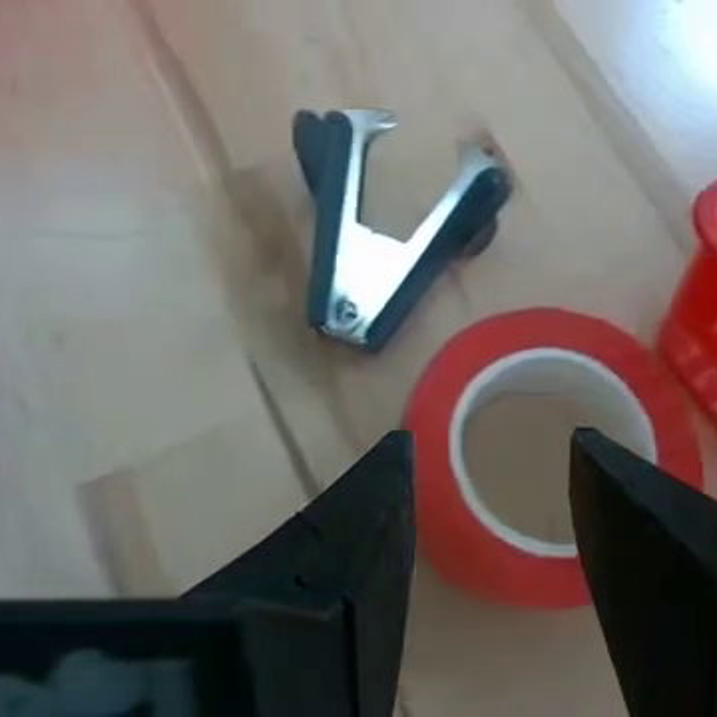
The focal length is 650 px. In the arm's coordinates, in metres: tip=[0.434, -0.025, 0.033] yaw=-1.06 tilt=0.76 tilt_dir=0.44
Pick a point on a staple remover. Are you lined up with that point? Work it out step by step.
Staple remover: at (379, 238)
Going straight down, the gripper lands at: (489, 488)
Error right in the image ≈ -0.025 m
Error up in the image ≈ 0.058 m
Image right, in the arm's axes = (cos(yaw), sin(yaw)) = (cos(-1.06), sin(-1.06)) = (0.489, -0.872)
Image up, in the arm's axes = (-sin(yaw), cos(yaw)) = (0.872, 0.489)
Move = error right · image right + error up · image up = -0.025 · (0.489, -0.872) + 0.058 · (0.872, 0.489) = (0.038, 0.050) m
New position = tip + move = (0.434, -0.025) + (0.038, 0.050) = (0.472, 0.025) m
Distance to move = √(0.038² + 0.050²) = 0.063 m
Lined up (within 0.02 m)? 0.063 ≥ 0.02, so no
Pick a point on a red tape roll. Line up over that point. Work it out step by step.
Red tape roll: at (538, 449)
Going straight down, the gripper lands at: (489, 488)
Error right in the image ≈ 0.015 m
Error up in the image ≈ 0.014 m
Image right, in the arm's axes = (cos(yaw), sin(yaw)) = (cos(-1.06), sin(-1.06)) = (0.489, -0.872)
Image up, in the arm's axes = (-sin(yaw), cos(yaw)) = (0.872, 0.489)
Move = error right · image right + error up · image up = 0.015 · (0.489, -0.872) + 0.014 · (0.872, 0.489) = (0.020, -0.006) m
New position = tip + move = (0.434, -0.025) + (0.020, -0.006) = (0.454, -0.031) m
Distance to move = √(0.020² + (-0.006)²) = 0.021 m
Already lined up (within 0.02 m)? 0.021 ≥ 0.02, so no
